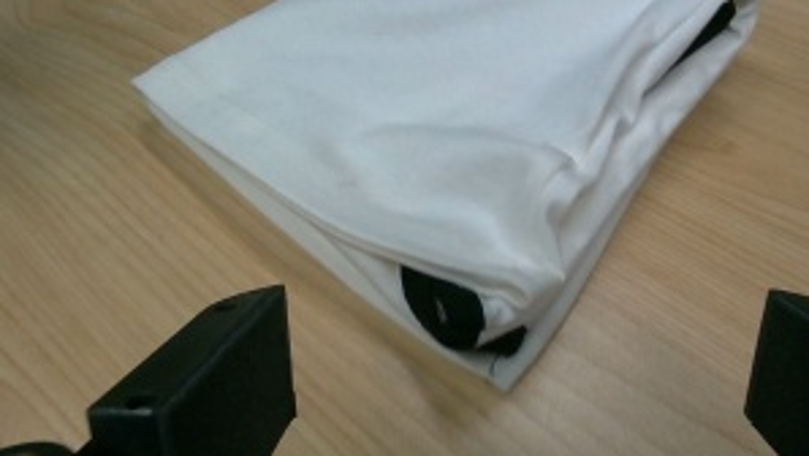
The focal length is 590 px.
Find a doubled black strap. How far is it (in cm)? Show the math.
Location: (443, 302)
Edge pixels: (442, 344), (469, 290)
Span in pixels = √((469 − 442)² + (344 − 290)²) = 60 px
Physical span ≈ 1.5 cm
Depth = focal length × physical span / span in pixels = 590 × 1.5 / 60 = 14.8 cm
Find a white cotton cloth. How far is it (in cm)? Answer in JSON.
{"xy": [435, 109], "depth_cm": 20.0}
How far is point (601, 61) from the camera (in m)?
0.20
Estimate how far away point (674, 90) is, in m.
0.20
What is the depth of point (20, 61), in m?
0.26
